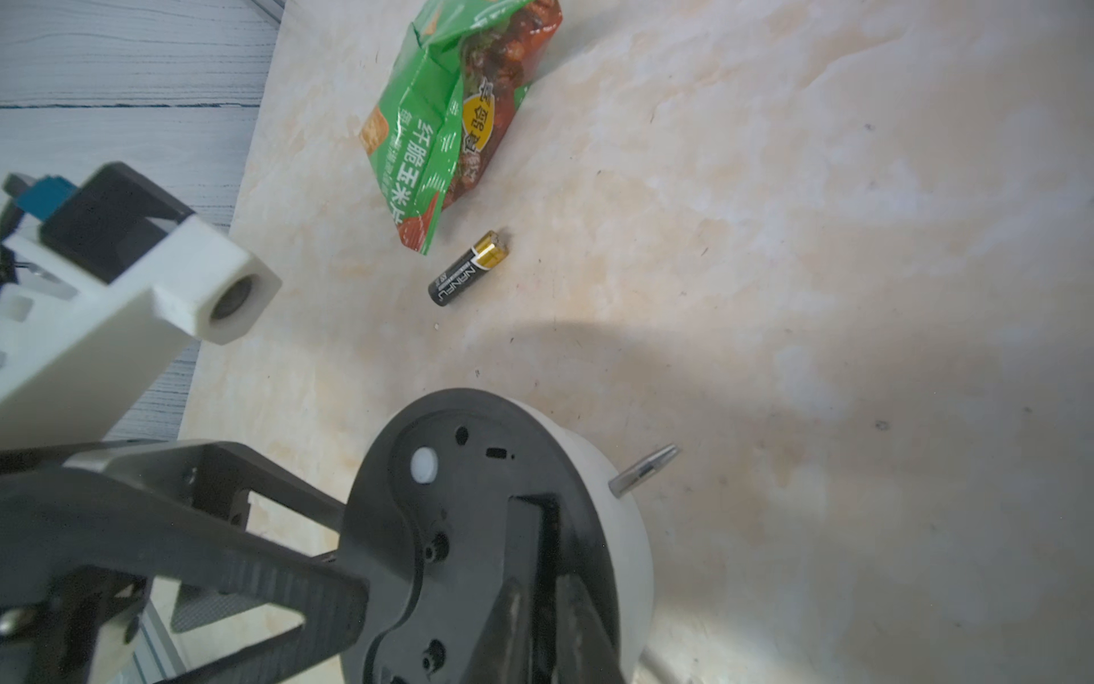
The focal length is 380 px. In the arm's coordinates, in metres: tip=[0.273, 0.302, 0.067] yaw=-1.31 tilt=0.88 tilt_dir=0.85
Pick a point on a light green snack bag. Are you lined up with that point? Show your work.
Light green snack bag: at (455, 118)
Where the gripper would land, going straight down: (544, 583)
Error right in the image: about -0.056 m
Error up in the image: about 0.166 m
Image right, in the arm's axes = (cos(yaw), sin(yaw)) = (cos(-1.31), sin(-1.31)) = (0.258, -0.966)
Image up, in the arm's axes = (-sin(yaw), cos(yaw)) = (0.966, 0.258)
Move = error right * image right + error up * image up = -0.056 * (0.258, -0.966) + 0.166 * (0.966, 0.258) = (0.146, 0.097) m
New position = tip + move = (0.273, 0.302) + (0.146, 0.097) = (0.419, 0.399) m
Length of the move = sqrt(0.146^2 + 0.097^2) = 0.175 m
Lined up (within 0.02 m)? 0.175 >= 0.02, so no
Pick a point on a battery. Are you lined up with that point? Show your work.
Battery: at (468, 269)
Where the gripper would land, going straight down: (544, 583)
Error right in the image: about -0.077 m
Error up in the image: about 0.116 m
Image right, in the arm's axes = (cos(yaw), sin(yaw)) = (cos(-1.31), sin(-1.31)) = (0.258, -0.966)
Image up, in the arm's axes = (-sin(yaw), cos(yaw)) = (0.966, 0.258)
Move = error right * image right + error up * image up = -0.077 * (0.258, -0.966) + 0.116 * (0.966, 0.258) = (0.092, 0.104) m
New position = tip + move = (0.273, 0.302) + (0.092, 0.104) = (0.365, 0.406) m
Length of the move = sqrt(0.092^2 + 0.104^2) = 0.139 m
Lined up (within 0.02 m)? 0.139 >= 0.02, so no
